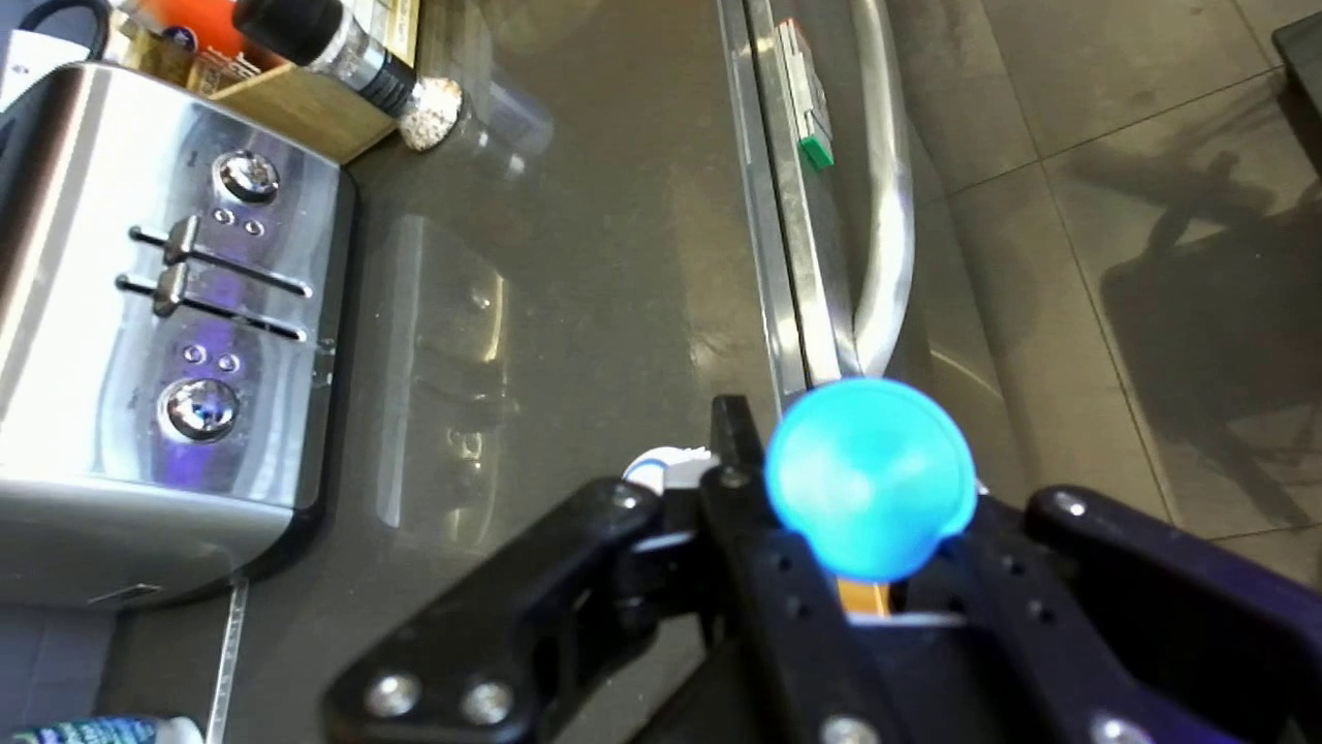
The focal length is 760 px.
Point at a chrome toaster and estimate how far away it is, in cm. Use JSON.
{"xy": [177, 215], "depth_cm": 46.2}
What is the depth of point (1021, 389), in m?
1.115
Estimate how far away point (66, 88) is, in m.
0.462
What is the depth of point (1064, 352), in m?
1.099
